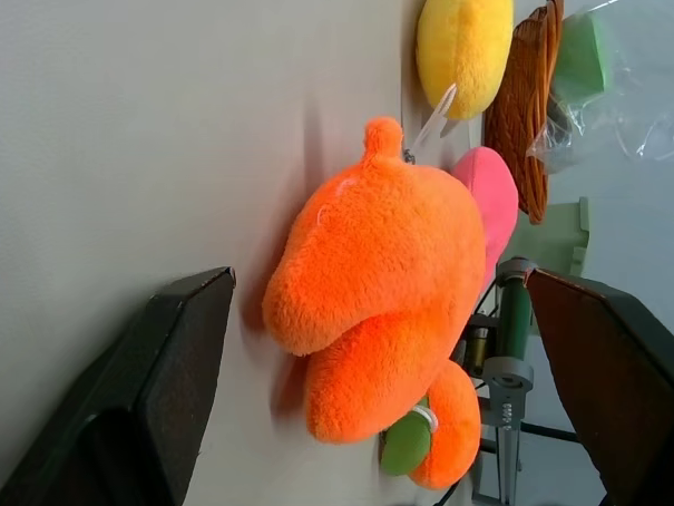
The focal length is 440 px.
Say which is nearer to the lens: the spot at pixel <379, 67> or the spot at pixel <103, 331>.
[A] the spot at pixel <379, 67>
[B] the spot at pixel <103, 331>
[B]

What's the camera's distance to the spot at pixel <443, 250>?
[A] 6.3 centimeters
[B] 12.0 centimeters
[B]

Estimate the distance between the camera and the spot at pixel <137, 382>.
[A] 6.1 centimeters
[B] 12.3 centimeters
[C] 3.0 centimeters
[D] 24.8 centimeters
[A]

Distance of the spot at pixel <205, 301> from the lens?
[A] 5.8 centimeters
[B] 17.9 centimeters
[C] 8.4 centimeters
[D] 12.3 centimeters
[C]

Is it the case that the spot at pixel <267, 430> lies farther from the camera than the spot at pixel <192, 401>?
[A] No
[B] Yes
[B]

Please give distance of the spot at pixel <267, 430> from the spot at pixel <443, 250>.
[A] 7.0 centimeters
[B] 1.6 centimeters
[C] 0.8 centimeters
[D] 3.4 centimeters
[A]

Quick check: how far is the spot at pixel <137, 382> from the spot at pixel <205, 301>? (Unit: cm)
2.5 centimeters

